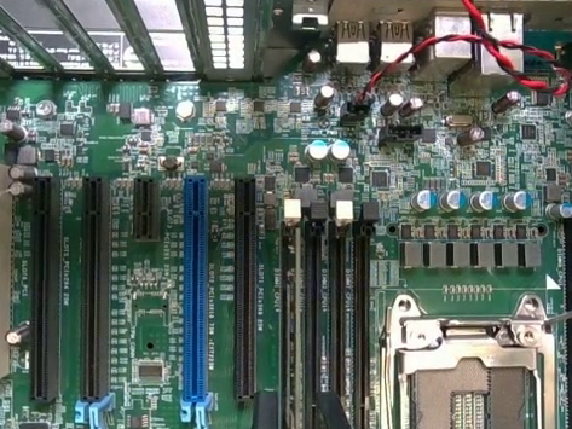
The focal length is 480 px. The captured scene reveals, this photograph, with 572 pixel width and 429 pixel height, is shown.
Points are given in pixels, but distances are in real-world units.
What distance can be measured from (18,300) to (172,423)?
0.082m

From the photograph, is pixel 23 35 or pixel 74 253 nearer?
pixel 23 35

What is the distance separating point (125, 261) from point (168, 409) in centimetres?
6.4

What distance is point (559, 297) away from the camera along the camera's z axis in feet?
0.693

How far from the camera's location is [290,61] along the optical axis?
208 millimetres

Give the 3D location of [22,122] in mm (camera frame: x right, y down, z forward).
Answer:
(-111, -39, 195)

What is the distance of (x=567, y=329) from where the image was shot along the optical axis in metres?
0.210

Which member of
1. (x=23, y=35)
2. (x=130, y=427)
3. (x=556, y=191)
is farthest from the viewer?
(x=556, y=191)

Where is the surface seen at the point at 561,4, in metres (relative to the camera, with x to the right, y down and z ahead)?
(0.103, -0.079, 0.184)

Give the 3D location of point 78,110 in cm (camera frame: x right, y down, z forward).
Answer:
(-8.8, -4.4, 19.8)

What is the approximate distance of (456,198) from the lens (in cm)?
20.3

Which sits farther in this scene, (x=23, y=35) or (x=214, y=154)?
(x=214, y=154)

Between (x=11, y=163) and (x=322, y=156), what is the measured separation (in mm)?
130

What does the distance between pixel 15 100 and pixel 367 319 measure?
175 millimetres

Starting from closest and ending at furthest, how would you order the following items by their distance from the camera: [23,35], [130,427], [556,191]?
[23,35] < [130,427] < [556,191]

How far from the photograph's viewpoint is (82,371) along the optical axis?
189mm

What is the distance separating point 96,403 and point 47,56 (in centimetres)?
13.8

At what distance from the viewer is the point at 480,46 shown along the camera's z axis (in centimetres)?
18.4

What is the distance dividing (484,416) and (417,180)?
105 mm

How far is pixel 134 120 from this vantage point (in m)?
0.200

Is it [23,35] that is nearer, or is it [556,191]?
[23,35]

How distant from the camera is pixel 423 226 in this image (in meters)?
0.208

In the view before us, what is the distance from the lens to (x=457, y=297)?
0.207 metres
